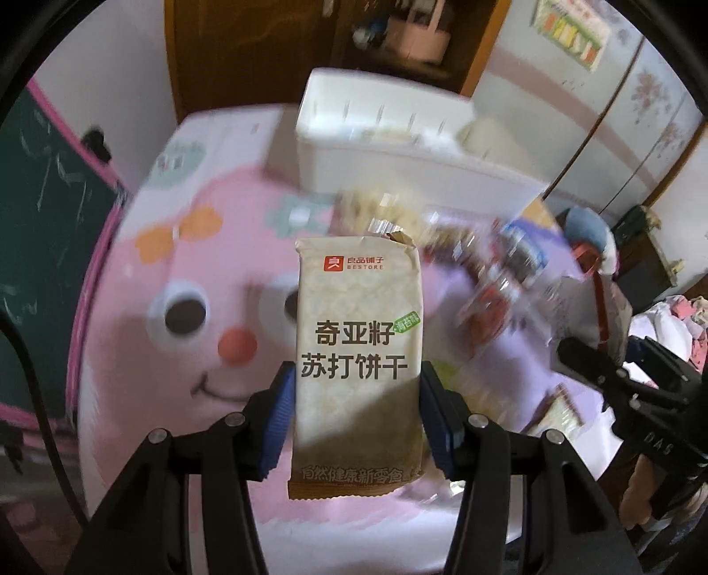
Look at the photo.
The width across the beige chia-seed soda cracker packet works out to 5 centimetres.
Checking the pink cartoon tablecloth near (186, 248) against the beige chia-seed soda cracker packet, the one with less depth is the beige chia-seed soda cracker packet.
